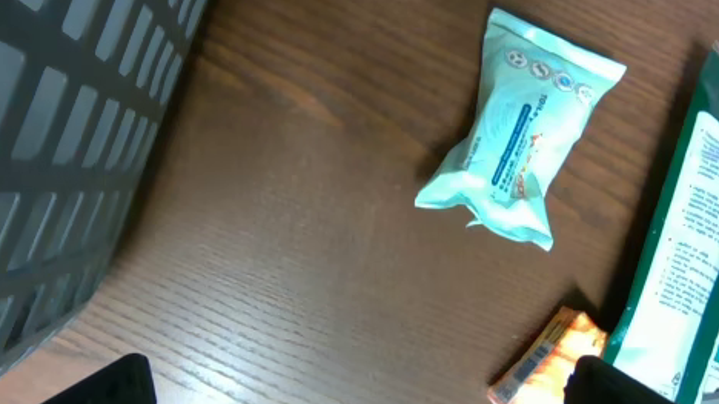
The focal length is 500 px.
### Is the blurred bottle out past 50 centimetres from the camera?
I don't see a blurred bottle.

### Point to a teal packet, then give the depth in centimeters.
521,129, 27.6 centimetres

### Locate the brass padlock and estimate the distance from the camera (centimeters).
No brass padlock in view, so I can't say.

